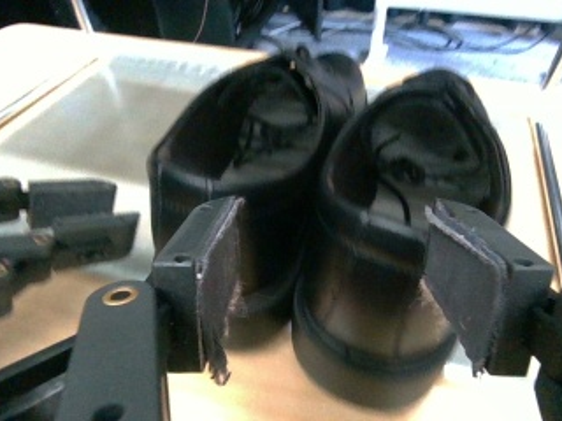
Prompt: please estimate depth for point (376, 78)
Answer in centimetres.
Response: 38.9 cm

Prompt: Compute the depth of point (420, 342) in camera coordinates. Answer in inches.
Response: 6.1 in

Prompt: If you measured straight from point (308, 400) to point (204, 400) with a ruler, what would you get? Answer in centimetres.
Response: 5.2 cm

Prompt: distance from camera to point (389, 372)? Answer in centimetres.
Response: 16.1 cm

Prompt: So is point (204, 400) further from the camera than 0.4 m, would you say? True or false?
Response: false

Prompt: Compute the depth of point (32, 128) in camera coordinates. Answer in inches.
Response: 14.2 in

